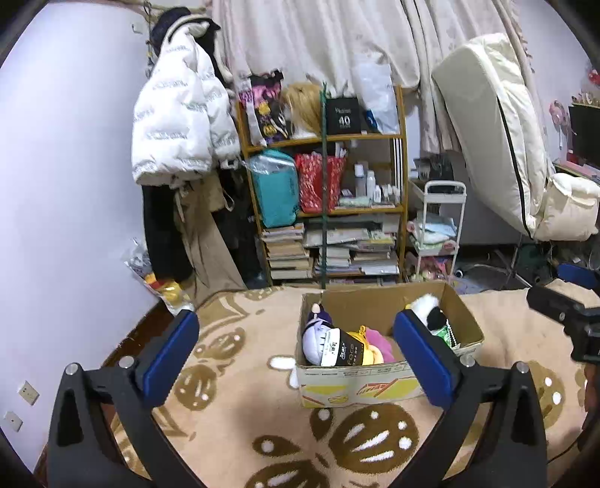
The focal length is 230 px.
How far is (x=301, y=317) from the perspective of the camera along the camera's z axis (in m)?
0.302

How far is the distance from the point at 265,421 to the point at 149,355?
28.3 centimetres

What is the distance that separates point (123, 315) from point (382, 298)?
116.4 cm

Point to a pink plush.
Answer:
[379, 344]

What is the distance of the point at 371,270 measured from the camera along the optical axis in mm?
1097

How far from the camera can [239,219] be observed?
114.8cm

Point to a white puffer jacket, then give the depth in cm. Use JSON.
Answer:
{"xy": [180, 116], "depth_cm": 60.0}

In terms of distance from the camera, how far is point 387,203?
999mm

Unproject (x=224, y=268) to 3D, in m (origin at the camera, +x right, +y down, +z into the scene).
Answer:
(-0.352, 0.115, 1.081)

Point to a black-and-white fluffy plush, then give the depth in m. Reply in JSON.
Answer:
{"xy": [431, 312], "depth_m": 0.286}

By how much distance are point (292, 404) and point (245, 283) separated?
3.295 ft

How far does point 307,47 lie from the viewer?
2.778 ft

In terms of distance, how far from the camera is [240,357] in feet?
1.224

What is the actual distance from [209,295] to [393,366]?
1069mm

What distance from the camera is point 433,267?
105.0cm

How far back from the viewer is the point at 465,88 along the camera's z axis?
545mm

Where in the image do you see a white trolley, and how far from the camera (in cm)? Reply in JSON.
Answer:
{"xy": [439, 225], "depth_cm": 87.5}

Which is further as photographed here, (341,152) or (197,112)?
(341,152)

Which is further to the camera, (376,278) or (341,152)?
(376,278)

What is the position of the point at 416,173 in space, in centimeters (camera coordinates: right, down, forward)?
(57.5, -34.5, 97.0)

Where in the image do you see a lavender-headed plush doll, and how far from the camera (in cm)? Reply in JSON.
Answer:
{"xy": [319, 334], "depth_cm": 26.4}

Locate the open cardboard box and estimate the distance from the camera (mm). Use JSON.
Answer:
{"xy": [375, 379], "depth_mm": 226}

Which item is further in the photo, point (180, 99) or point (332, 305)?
point (180, 99)
